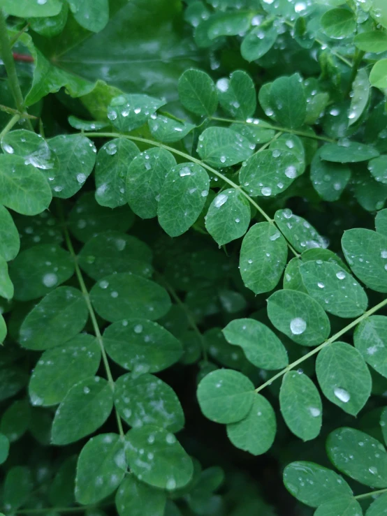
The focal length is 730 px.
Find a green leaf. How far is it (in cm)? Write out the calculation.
Pixel: (129, 297)
Edges: (90, 295), (170, 301)
Size in pixels = √((170 - 90)² + (301 - 295)²) = 80 px
True size ≈ 2.5 cm
Depth = focal length × true size / size in pixels = 730 × 2.5 / 80 = 22.8 cm
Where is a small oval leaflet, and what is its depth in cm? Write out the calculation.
Pixel: (141, 345)
Edges: (103, 336), (181, 355)
Size in pixels = √((181 - 103)² + (355 - 336)²) = 80 px
True size ≈ 2.5 cm
Depth = focal length × true size / size in pixels = 730 × 2.5 / 80 = 22.8 cm
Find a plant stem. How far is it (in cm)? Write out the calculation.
Pixel: (91, 313)
Edges: (58, 202), (123, 437)
Size in pixels = √((123 - 58)² + (437 - 202)²) = 244 px
True size ≈ 7.8 cm
Depth = focal length × true size / size in pixels = 730 × 7.8 / 244 = 23.3 cm
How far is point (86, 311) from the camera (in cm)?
23.0
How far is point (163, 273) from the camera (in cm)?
26.7
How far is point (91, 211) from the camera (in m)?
0.25
